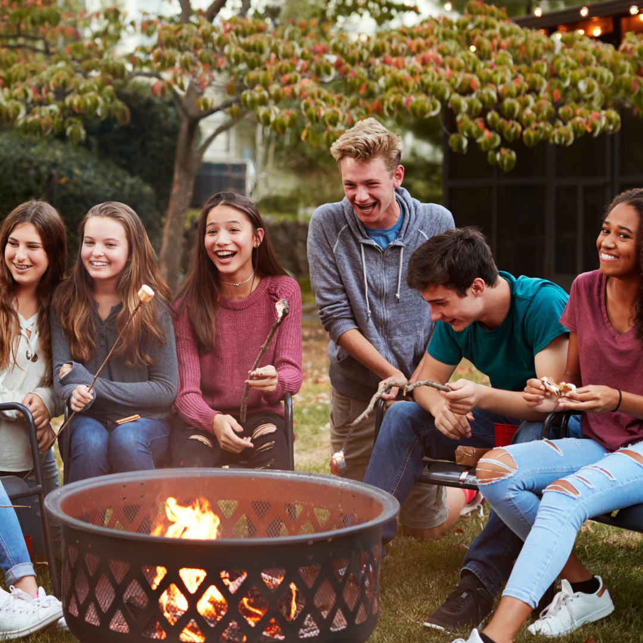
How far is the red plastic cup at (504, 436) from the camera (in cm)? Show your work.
Endpoints: (494, 428), (518, 428)
Physical size: about 9.4 cm
Apparent size = 518 - 494 = 24 px
Focal length: about 730 px
Distance = focal length * physical size / apparent size = 730 * 9.4 / 24 = 285.9 cm
